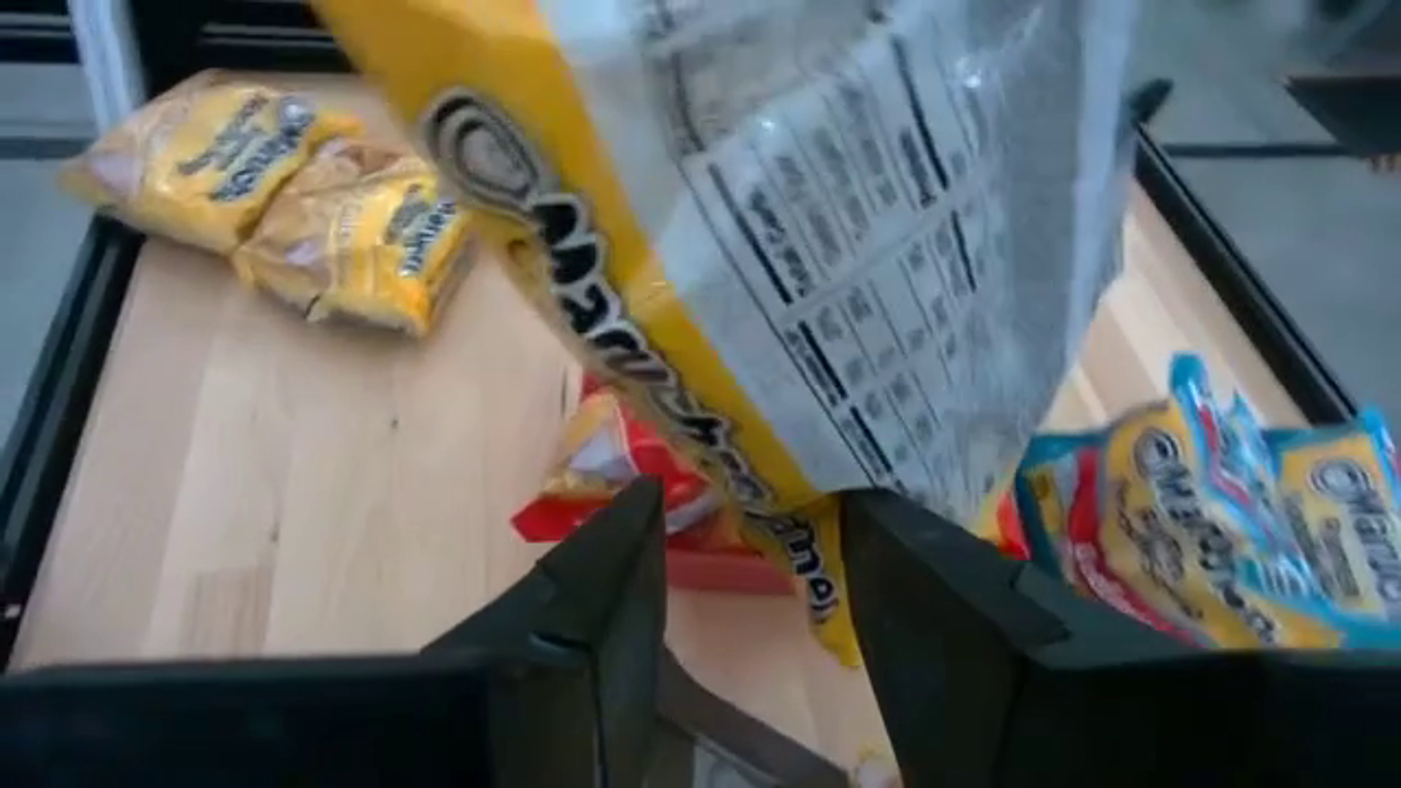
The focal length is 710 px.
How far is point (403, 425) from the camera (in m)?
0.369
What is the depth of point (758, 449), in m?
0.098
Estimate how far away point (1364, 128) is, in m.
2.213
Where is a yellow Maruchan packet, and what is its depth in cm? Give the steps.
Location: (187, 171)
Opposite edges: (157, 97), (263, 209)
Size in pixels = sqrt((263 - 157)^2 + (209 - 97)^2) = 154 px
True size ≈ 9.2 cm
Distance from the camera = focal length * true size / size in pixels = 710 * 9.2 / 154 = 42.4 cm
